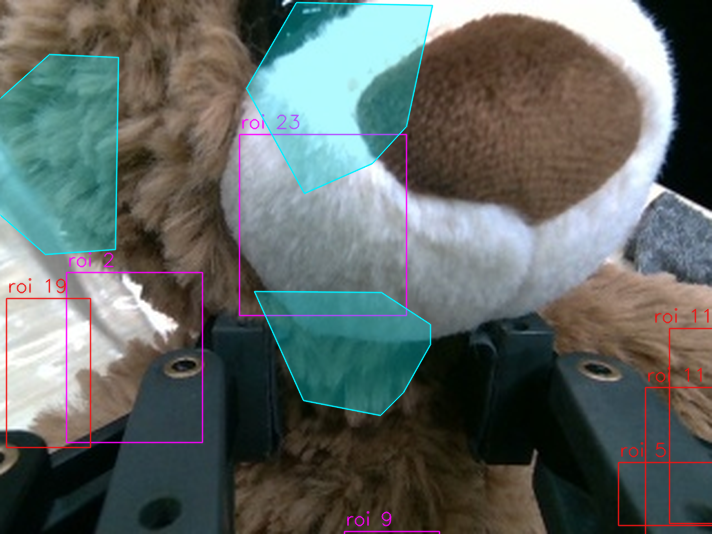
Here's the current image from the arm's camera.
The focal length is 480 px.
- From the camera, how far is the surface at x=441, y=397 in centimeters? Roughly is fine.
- 9 cm
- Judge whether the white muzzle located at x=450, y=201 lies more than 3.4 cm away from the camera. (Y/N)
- Y
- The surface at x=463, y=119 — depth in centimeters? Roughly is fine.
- 7 cm
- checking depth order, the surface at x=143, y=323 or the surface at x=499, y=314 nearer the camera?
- The surface at x=499, y=314
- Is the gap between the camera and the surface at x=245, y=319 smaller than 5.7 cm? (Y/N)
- N
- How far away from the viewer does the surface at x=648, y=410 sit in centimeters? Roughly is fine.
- 7 cm
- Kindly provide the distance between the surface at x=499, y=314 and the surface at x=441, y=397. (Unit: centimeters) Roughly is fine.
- 2 cm
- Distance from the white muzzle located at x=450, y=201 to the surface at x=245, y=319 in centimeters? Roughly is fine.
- 4 cm
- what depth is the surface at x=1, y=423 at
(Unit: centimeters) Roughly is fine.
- 28 cm
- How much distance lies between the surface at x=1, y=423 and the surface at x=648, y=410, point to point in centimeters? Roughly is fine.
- 34 cm
